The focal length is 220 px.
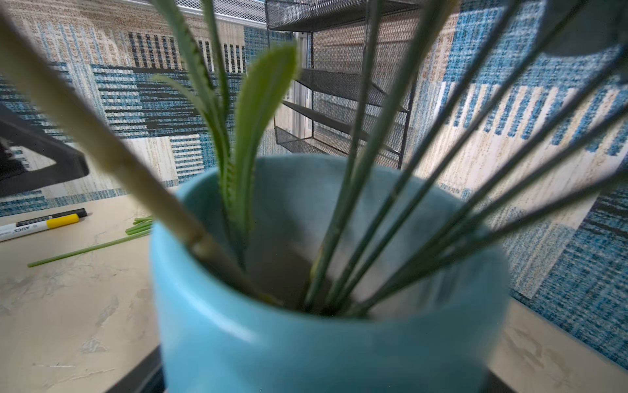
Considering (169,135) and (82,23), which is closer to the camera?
(82,23)

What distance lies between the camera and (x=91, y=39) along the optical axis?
438 millimetres

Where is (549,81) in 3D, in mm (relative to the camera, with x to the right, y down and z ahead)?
(290, -128, 267)

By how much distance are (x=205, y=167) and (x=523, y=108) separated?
0.680 m

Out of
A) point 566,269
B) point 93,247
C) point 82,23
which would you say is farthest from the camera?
point 82,23

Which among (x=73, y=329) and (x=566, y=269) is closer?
(x=73, y=329)

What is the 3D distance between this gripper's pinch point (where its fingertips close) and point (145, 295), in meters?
0.288

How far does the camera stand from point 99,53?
0.451 meters

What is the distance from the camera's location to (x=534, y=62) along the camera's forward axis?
0.898 ft

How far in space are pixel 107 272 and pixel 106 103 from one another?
375 mm

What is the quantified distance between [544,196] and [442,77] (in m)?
0.217

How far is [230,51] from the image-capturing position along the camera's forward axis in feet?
1.862

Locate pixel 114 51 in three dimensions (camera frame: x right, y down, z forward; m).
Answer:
(-0.410, -0.278, 0.461)

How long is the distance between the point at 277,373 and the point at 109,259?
415 mm

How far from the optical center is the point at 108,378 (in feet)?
0.668

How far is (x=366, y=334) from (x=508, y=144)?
388 millimetres

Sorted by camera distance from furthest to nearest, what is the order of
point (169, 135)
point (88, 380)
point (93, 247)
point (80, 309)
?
point (169, 135)
point (93, 247)
point (80, 309)
point (88, 380)

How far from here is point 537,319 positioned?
278 millimetres

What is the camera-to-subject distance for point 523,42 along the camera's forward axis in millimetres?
279

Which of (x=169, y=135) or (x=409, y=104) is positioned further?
(x=169, y=135)

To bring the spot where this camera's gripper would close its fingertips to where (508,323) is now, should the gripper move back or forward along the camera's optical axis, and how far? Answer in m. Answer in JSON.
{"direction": "forward", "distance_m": 0.177}

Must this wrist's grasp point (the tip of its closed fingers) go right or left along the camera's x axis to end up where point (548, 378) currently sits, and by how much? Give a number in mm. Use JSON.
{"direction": "right", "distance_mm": 241}

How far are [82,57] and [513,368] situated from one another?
81.8cm

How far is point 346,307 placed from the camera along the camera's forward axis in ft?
0.356

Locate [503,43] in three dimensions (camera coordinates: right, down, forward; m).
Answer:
(0.258, -0.188, 0.294)

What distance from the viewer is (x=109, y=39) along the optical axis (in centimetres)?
45.1

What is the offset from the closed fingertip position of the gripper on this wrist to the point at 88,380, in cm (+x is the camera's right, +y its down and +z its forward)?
(-20.2, 10.9, 10.7)
